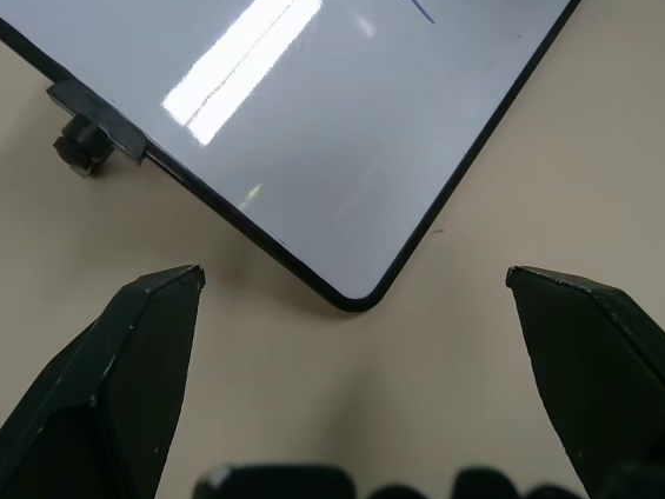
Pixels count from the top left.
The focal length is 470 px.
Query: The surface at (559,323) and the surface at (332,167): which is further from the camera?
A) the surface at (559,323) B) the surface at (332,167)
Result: B
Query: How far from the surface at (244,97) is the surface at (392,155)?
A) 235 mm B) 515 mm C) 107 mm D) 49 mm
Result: D
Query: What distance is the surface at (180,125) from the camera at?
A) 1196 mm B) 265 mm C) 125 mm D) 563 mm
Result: C
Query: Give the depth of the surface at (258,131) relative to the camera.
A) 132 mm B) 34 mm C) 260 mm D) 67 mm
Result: A
